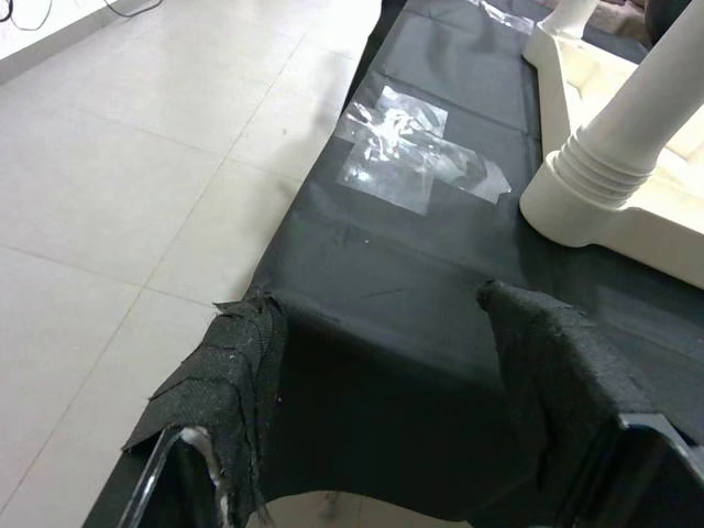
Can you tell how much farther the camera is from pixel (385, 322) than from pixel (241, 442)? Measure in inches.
Roughly 5 inches
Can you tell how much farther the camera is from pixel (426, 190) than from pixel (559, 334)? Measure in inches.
Roughly 8 inches
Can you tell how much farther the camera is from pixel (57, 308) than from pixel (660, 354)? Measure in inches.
Roughly 24 inches
